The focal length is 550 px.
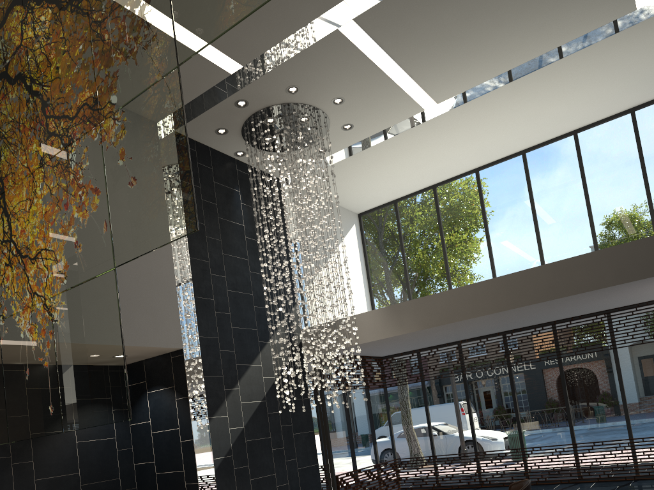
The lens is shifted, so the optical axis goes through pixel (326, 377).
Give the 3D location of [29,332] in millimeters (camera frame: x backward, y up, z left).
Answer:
(-2389, 193, 1292)

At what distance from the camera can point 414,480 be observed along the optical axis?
11.0 metres

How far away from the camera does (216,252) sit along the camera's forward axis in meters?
8.07

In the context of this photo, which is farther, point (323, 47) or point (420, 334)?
point (420, 334)

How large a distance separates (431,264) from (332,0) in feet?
18.9

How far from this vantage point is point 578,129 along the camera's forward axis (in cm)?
932

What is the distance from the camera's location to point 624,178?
8963mm

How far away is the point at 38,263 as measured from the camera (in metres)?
2.34

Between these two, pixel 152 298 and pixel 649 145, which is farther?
pixel 649 145

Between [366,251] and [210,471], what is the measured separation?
638 cm

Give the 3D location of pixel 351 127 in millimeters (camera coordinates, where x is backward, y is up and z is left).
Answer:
(-8319, 3769, -371)

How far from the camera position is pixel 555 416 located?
31.4 feet

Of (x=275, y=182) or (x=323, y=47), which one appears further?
(x=275, y=182)

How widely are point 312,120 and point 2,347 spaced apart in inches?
261

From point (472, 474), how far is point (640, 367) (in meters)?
3.43

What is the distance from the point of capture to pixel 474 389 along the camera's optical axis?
1040 cm

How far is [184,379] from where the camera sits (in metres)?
7.24

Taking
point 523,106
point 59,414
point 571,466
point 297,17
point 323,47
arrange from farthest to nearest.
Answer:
point 571,466
point 523,106
point 323,47
point 297,17
point 59,414

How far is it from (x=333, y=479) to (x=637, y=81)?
770 cm

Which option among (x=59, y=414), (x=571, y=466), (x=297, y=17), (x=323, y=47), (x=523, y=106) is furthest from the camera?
(x=571, y=466)

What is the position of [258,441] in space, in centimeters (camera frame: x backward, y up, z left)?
(-815, -95, 101)

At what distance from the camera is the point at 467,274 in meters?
10.5

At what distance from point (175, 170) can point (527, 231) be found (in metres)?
9.18
